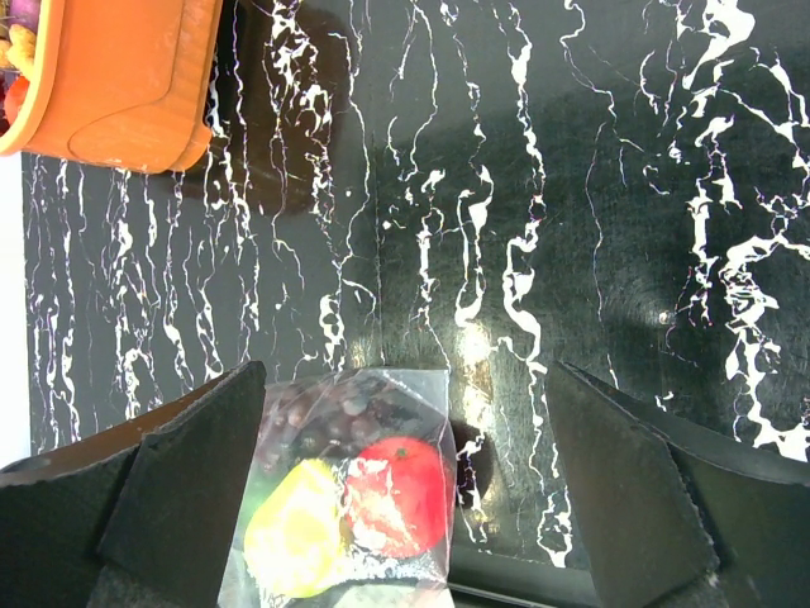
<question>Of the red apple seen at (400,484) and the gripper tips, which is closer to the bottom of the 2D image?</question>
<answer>The red apple seen at (400,484).</answer>
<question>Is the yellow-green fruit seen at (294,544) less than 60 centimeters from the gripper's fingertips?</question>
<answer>Yep.</answer>
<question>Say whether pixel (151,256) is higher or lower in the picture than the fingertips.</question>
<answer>Higher.</answer>
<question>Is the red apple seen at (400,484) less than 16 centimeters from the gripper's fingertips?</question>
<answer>Nope.</answer>
